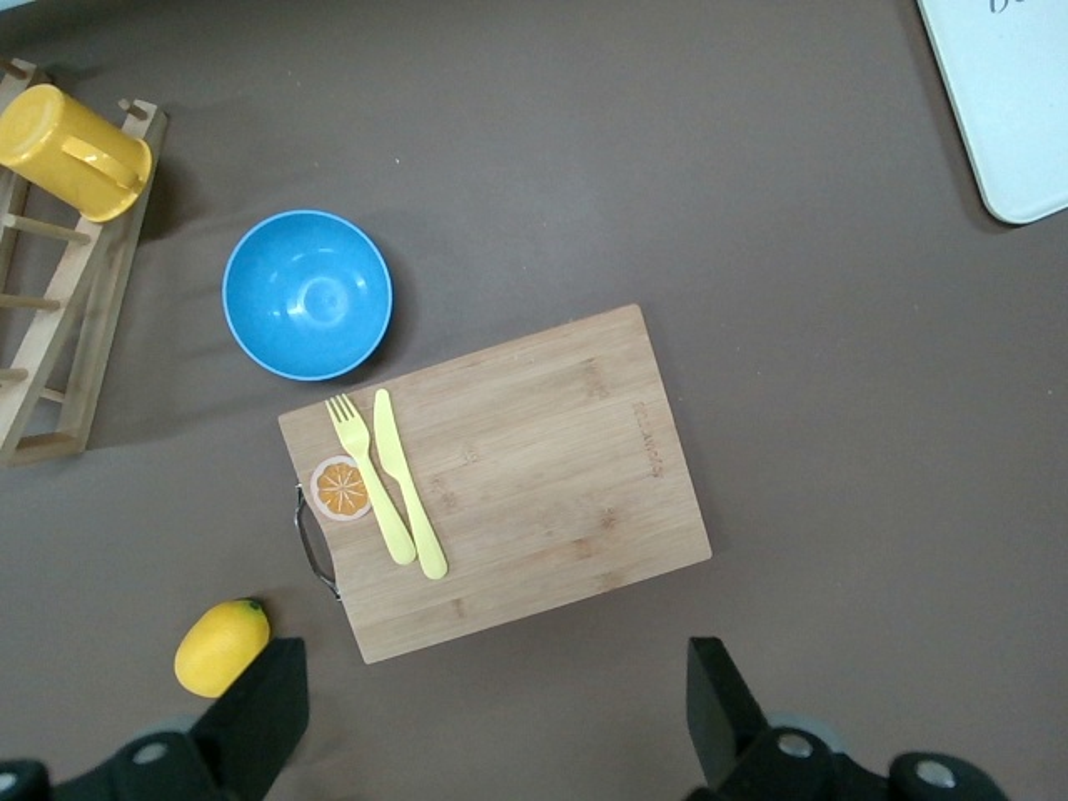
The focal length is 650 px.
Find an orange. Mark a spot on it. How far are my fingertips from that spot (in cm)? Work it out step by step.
Where the fingertips would meet: pixel (498, 652), depth ≈ 16.4 cm
Orange: pixel (339, 493), depth ≈ 55.8 cm
Ahead = object depth - fingertip depth = 55.8 - 16.4 = 39.4 cm
Right of the fingertips ≈ -16.2 cm
Down from the fingertips ≈ 1.1 cm
Total distance = √(ahead² + right² + down²) = √(39.4² + (-16.2)² + 1.1²) = 42.6 cm
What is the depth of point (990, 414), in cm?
58.3
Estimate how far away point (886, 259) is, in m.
0.570
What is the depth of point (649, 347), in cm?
55.7
